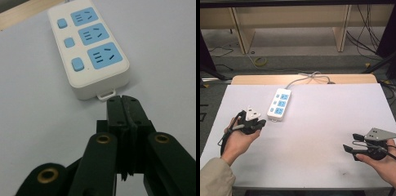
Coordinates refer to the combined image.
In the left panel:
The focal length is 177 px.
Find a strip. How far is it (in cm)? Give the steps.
Location: (90, 46)
Edges: (61, 59), (116, 41)
Span in the image = √((116 - 61)² + (59 - 41)²) = 58 px
Actual span ≈ 7.1 cm
Distance from the camera = focal length × actual span / span in the image = 177 × 7.1 / 58 = 21.7 cm
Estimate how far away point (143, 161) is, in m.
0.078
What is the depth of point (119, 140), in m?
0.078
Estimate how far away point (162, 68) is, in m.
0.227
